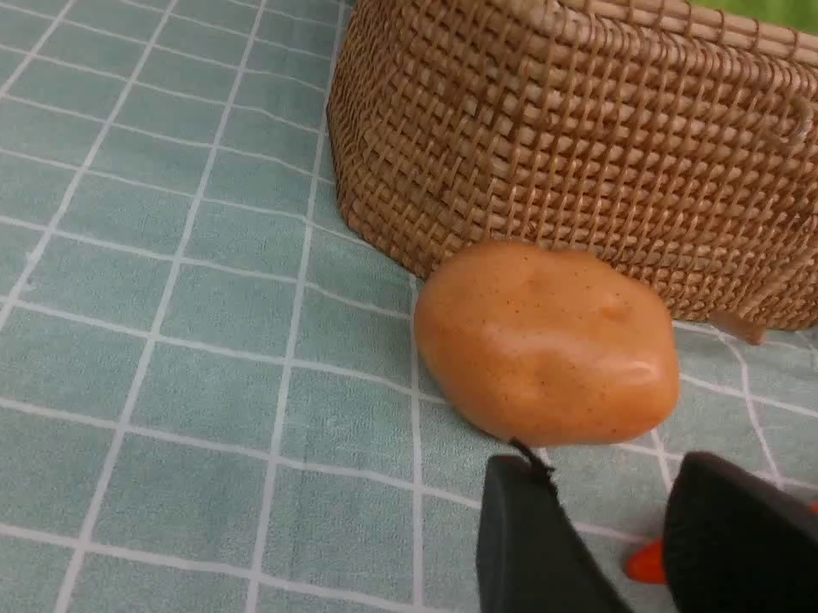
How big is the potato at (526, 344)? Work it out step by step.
Physical size ≈ 8.0 cm
Edge pixels: (417, 344), (674, 344)
Size in the image = 674 - 417 = 257 px
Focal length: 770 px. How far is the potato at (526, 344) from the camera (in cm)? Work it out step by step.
Depth = focal length · physical size / size in the image = 770 · 8.0 / 257 = 24.0 cm
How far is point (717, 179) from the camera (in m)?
0.289
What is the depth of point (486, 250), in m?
0.253
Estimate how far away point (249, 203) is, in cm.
32.8
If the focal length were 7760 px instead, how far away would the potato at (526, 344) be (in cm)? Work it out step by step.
Depth = focal length · physical size / size in the image = 7760 · 8.0 / 257 = 241.6 cm
